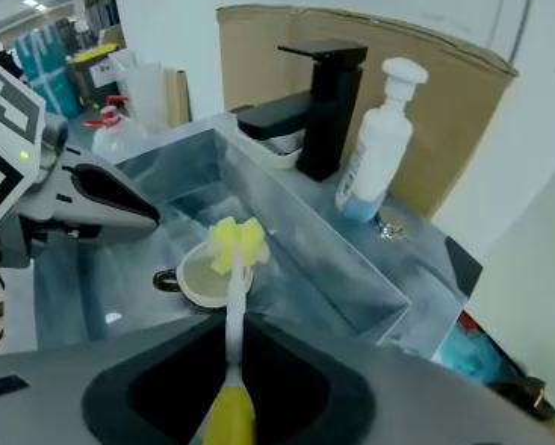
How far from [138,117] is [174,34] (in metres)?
0.468

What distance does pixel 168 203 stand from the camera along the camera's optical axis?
43.5 cm

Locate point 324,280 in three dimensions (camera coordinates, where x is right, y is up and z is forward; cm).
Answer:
(7.0, -8.6, 33.6)

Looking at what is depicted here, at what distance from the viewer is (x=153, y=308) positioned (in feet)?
0.984

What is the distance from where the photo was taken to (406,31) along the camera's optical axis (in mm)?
202

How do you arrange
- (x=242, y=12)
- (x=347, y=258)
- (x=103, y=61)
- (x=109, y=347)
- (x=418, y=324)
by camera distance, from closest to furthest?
1. (x=109, y=347)
2. (x=418, y=324)
3. (x=347, y=258)
4. (x=242, y=12)
5. (x=103, y=61)

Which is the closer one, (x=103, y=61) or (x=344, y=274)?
(x=344, y=274)

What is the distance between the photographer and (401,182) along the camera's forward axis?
1.033ft

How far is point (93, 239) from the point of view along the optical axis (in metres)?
0.151

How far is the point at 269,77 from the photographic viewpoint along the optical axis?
42.0 cm

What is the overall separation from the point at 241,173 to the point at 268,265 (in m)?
0.170

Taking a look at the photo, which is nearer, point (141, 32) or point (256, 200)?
point (256, 200)

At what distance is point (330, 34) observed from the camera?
0.275 m

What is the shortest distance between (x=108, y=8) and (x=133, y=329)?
4.856 metres

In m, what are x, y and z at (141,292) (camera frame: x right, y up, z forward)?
(-0.208, -0.115, 0.310)

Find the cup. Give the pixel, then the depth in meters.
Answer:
[203,283], 0.283 meters

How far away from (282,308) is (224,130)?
320mm

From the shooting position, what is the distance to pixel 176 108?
2.915ft
